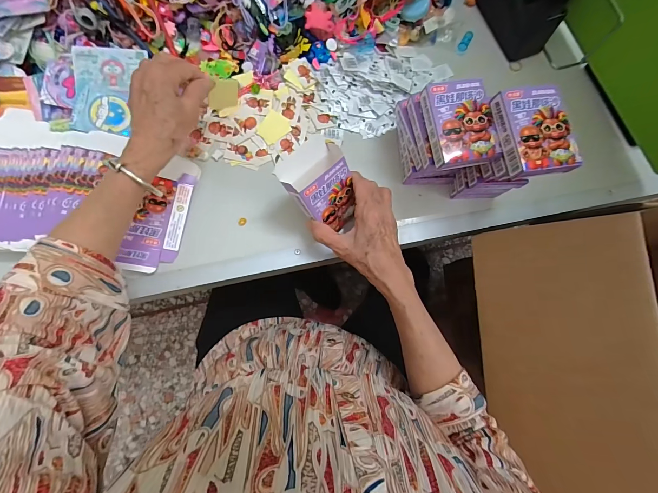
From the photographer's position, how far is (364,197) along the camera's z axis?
35.7cm

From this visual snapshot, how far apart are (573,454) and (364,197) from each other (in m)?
0.396

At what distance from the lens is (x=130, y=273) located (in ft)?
1.226

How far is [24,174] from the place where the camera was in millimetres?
365

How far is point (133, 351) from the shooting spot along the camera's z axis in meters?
0.958

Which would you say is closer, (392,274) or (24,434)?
(24,434)

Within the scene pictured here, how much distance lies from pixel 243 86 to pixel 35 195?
0.936 feet

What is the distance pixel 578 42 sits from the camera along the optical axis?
47.8 cm

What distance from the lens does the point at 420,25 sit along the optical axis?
46.4 centimetres

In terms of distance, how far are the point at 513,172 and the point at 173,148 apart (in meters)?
0.347

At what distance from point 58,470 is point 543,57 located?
73.0 centimetres

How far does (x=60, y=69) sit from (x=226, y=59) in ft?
0.698

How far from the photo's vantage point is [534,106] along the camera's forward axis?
31.6cm

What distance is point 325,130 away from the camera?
1.455 feet

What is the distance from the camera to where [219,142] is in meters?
0.425

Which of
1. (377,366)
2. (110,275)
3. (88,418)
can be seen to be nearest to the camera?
(88,418)

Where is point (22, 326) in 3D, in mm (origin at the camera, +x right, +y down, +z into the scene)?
(-236, 62, 240)

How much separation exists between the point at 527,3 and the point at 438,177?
0.976 feet

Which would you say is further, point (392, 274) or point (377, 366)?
point (377, 366)

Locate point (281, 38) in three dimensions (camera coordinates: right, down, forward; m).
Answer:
(-0.068, -0.296, 0.443)

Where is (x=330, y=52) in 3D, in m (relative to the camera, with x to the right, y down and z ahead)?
(0.003, -0.281, 0.450)

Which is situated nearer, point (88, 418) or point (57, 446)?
point (57, 446)

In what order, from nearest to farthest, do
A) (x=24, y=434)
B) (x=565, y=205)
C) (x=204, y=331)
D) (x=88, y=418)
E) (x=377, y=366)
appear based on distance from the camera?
1. (x=24, y=434)
2. (x=88, y=418)
3. (x=377, y=366)
4. (x=565, y=205)
5. (x=204, y=331)
